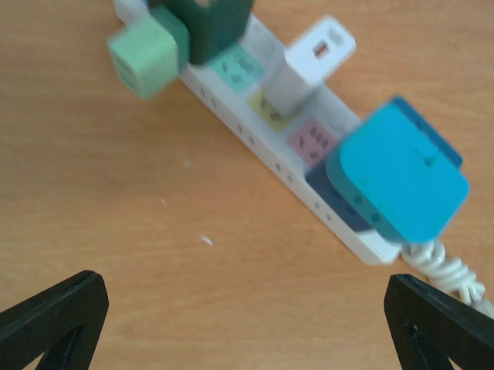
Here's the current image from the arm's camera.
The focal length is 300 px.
If you numbered the white charger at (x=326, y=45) and the lighter green plug from left to right, which would get number 1: the white charger or the lighter green plug? -> The lighter green plug.
Does moving the lighter green plug a short way to the right in the image take it farther from the white charger? -> No.
